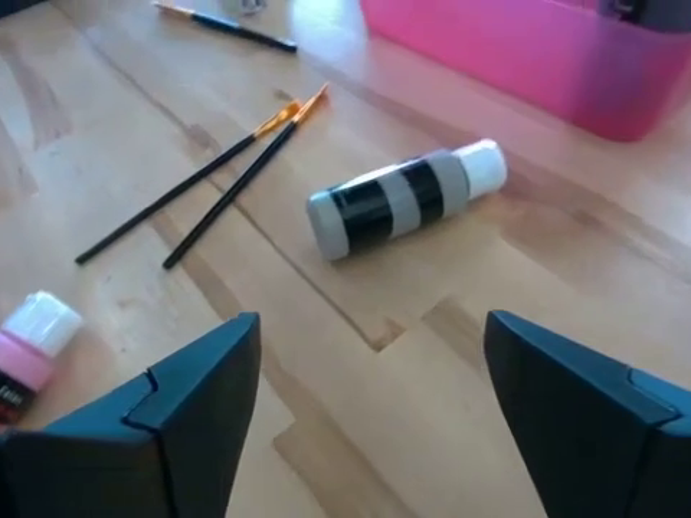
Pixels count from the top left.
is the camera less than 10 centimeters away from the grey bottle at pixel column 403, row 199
no

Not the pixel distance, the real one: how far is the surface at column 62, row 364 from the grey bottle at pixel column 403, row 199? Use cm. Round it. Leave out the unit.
18

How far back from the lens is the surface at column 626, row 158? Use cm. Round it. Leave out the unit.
26

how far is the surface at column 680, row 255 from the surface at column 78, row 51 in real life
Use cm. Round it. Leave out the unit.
49

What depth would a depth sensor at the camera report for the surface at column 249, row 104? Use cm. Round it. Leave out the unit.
34

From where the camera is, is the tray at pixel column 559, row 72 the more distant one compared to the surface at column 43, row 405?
yes

